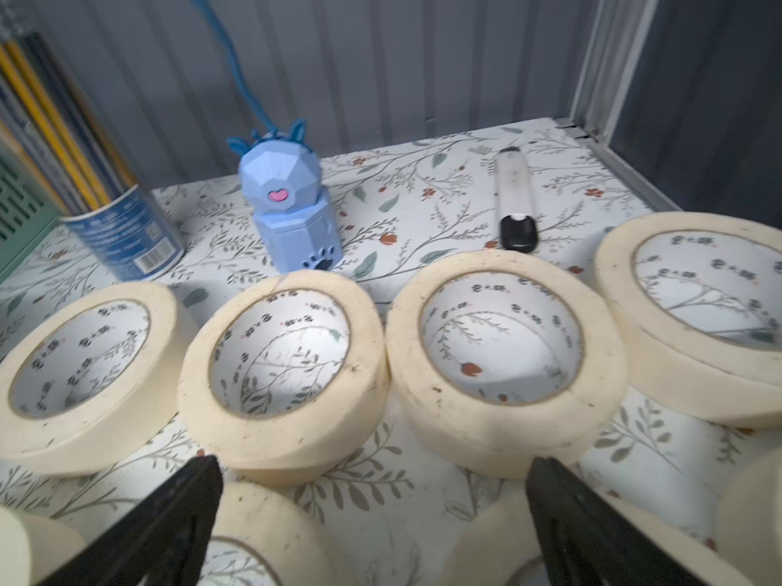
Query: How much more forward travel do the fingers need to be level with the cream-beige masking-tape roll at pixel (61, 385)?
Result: 0.111 meters.
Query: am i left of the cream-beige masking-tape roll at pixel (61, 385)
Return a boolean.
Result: False
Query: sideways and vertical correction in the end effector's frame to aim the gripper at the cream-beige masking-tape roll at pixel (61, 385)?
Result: Left 0.221 meters, down 0.071 meters.
